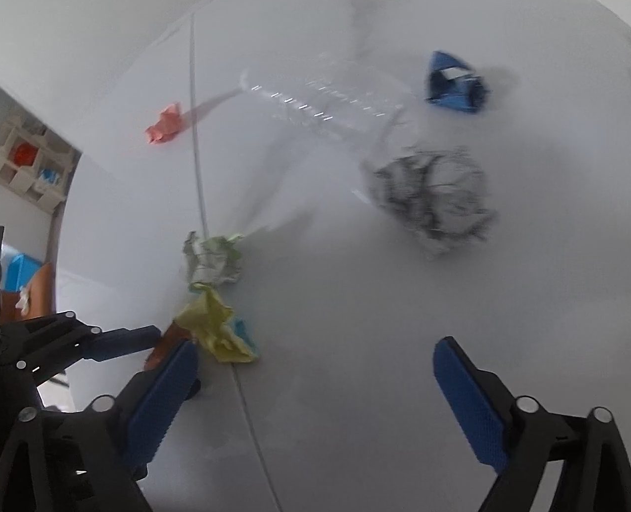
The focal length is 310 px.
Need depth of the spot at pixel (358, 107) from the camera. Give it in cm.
approximately 21.6 cm

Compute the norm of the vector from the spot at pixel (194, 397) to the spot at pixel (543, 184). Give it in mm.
approximately 265 mm

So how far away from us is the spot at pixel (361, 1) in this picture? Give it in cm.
approximately 28.4 cm

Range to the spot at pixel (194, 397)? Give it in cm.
approximately 17.3 cm

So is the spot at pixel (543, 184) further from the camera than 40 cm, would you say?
nope

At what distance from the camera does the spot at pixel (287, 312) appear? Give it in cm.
approximately 17.6 cm

